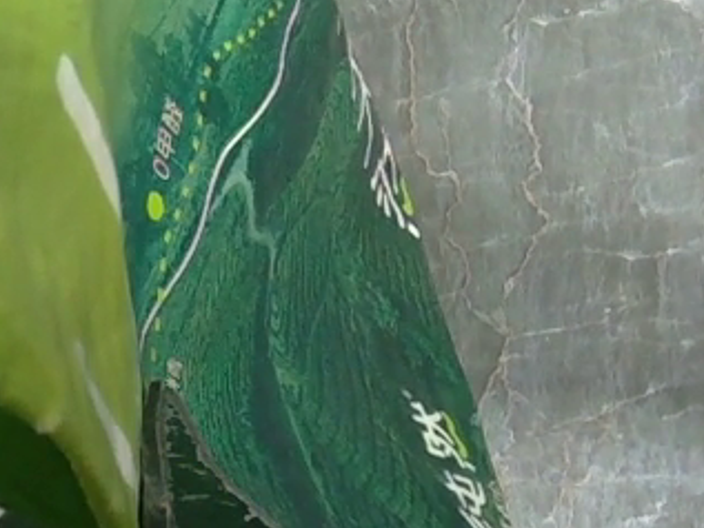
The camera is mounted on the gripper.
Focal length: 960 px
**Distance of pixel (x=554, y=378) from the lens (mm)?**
331 mm.

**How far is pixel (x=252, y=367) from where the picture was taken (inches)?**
It's about 6.7 in away.

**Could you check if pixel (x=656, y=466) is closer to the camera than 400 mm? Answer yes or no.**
yes

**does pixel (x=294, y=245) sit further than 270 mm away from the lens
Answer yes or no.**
no

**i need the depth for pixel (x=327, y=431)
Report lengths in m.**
The camera is 0.189 m from pixel (x=327, y=431).

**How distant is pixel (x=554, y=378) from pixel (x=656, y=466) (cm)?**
Approximately 4.2 cm.

